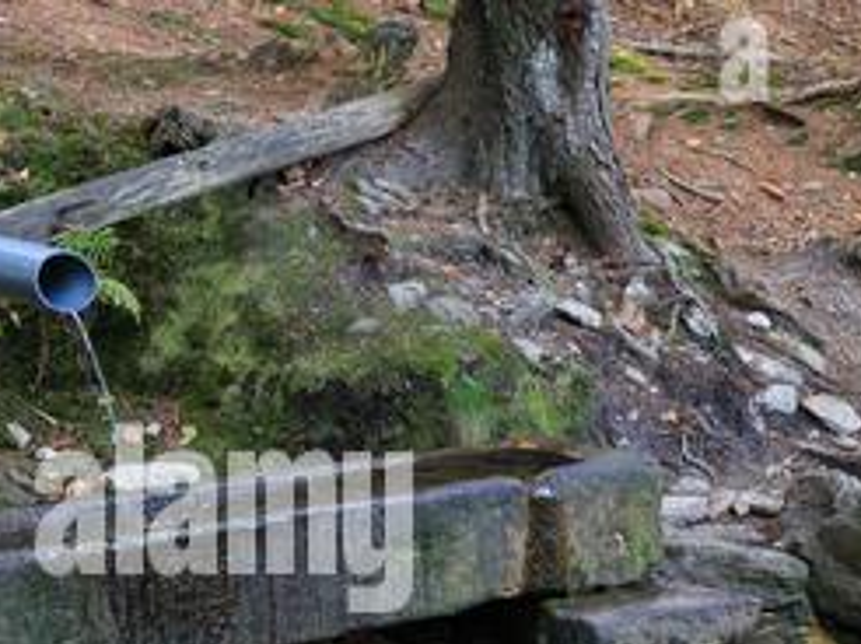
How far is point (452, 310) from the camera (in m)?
8.148
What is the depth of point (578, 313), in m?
8.438
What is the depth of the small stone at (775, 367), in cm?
871.1
